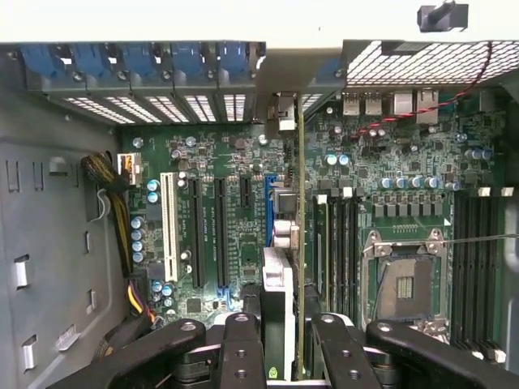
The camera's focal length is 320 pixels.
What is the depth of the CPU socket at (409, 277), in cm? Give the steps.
Actual size ≈ 7.6 cm
Edges: (361, 278), (446, 277)
Size in the image = √((446 − 361)² + (278 − 277)²) = 85 px
Depth = focal length × actual size ÷ size in the image = 320 × 7.6 ÷ 85 = 28.6 cm
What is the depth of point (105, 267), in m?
0.230
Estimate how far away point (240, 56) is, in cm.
13.8
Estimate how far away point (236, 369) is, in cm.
7.6
